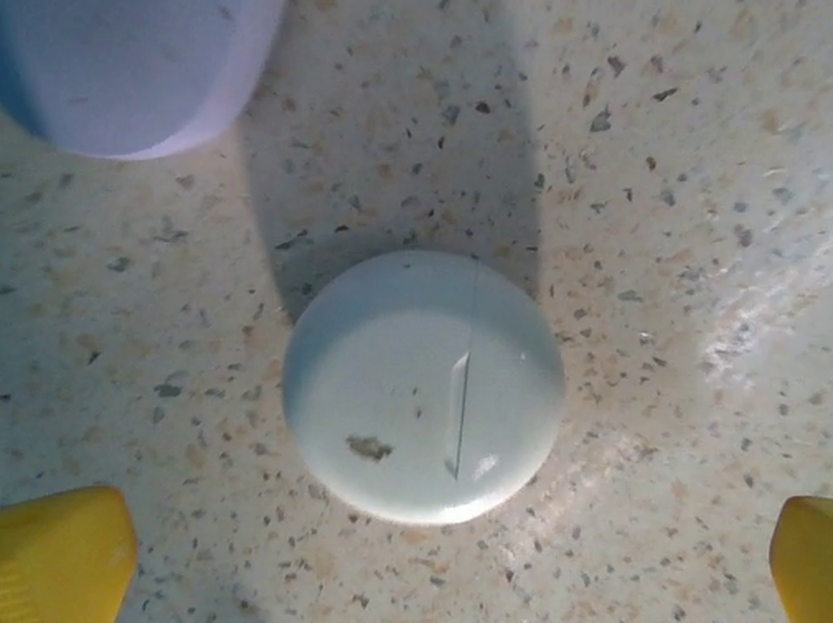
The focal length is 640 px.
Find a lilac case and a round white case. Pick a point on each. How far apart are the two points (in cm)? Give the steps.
Lilac case: at (121, 15), depth ≈ 8.7 cm
Round white case: at (421, 386), depth ≈ 10.3 cm
Difference across the image ≈ 6.7 cm
Depth difference = 10.3 − 8.7 = 1.6 cm
Straight-line distance = √(difference across the image² + depth difference²) = √(6.7² + 1.6²) = 6.9 cm
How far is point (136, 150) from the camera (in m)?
0.093
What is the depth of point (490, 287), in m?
0.105
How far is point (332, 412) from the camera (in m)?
0.106
